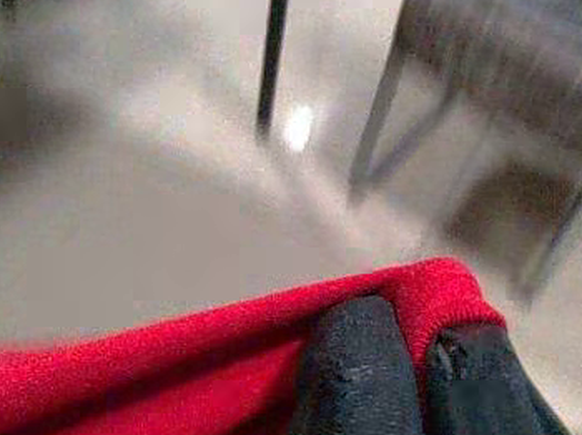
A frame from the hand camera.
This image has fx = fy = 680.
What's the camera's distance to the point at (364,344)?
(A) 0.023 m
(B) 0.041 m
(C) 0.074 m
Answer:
C
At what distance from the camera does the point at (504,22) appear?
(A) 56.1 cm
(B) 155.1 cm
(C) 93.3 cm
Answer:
C
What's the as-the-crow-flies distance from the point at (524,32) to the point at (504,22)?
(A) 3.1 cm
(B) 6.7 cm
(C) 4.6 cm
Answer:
A
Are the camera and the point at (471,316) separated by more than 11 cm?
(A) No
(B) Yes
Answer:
A
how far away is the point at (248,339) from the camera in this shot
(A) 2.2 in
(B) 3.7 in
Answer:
B
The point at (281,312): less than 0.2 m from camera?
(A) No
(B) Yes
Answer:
B
